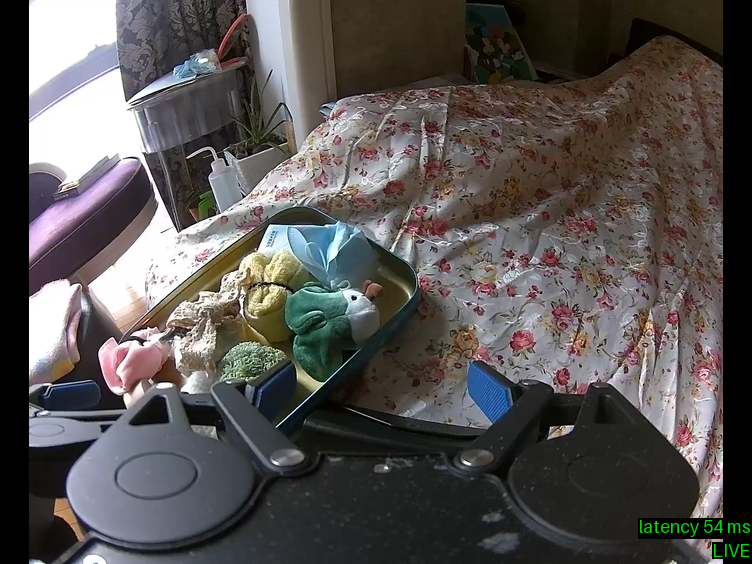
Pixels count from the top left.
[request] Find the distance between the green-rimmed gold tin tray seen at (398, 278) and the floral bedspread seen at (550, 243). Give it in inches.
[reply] About 7.4 in.
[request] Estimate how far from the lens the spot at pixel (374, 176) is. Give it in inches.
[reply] About 15.4 in.
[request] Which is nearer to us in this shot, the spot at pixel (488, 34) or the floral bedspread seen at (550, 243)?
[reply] The floral bedspread seen at (550, 243).
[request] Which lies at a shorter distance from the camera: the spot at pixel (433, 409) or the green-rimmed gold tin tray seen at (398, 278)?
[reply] The spot at pixel (433, 409).
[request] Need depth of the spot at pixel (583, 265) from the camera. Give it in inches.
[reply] About 12.7 in.
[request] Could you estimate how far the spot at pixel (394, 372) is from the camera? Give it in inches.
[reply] About 11.2 in.
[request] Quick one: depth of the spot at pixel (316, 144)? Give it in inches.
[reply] About 17.2 in.
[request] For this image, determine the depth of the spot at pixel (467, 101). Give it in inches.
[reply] About 17.4 in.
